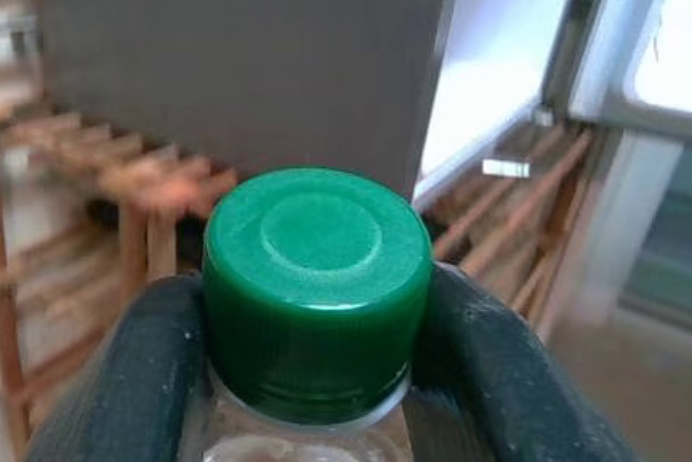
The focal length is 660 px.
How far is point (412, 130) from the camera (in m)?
0.451
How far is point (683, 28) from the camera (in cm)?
66.7
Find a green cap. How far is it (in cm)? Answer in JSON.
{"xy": [317, 254], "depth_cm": 7.8}
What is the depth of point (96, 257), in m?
0.786
